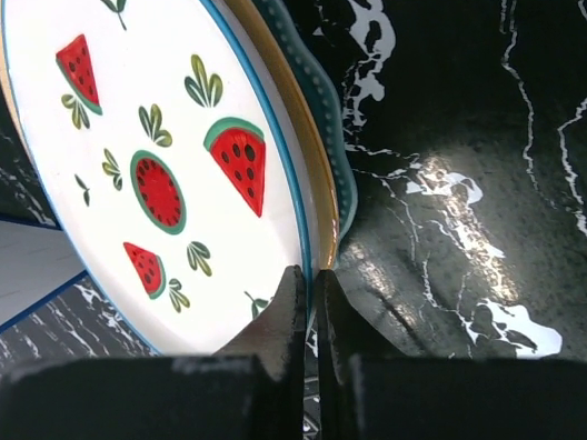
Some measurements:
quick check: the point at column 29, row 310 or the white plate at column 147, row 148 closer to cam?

The white plate at column 147, row 148

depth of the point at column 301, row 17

Approx. 17.2 cm

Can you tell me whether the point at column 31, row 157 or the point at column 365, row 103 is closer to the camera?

The point at column 365, row 103

